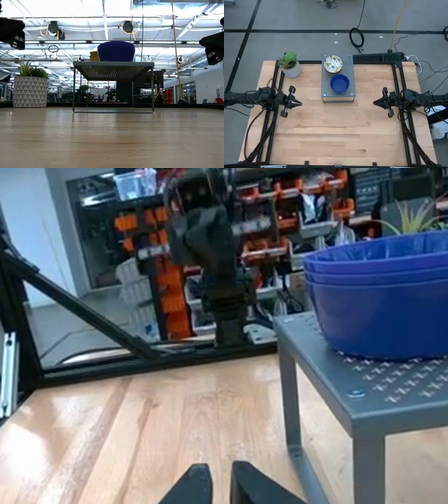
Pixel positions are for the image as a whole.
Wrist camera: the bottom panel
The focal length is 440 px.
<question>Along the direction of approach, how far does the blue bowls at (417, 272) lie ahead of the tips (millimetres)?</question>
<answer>127 millimetres</answer>
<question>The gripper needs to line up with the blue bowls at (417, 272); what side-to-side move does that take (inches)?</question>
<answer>4.3 inches right</answer>
